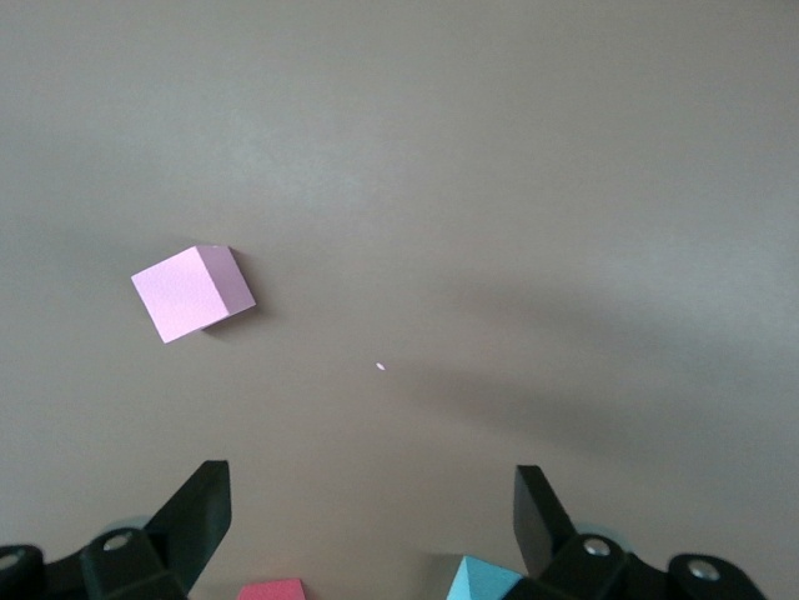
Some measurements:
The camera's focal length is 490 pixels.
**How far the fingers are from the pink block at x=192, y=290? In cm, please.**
roughly 27.6 cm

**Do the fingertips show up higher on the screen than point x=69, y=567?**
yes

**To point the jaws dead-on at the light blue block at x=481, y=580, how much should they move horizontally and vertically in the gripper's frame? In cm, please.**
8.1 cm to the right, 21.0 cm down

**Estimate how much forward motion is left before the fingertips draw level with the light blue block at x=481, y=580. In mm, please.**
roughly 254 mm

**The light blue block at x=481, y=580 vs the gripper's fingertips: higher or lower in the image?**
lower

